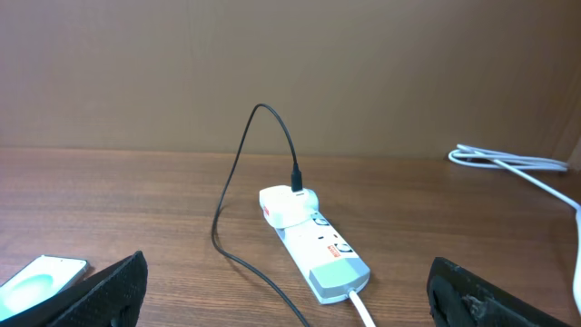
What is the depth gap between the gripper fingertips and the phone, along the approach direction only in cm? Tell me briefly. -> About 17.0 centimeters, forward only.
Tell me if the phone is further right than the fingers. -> no
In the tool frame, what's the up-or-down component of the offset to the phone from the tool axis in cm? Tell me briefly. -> A correction of 17.5 centimeters down.
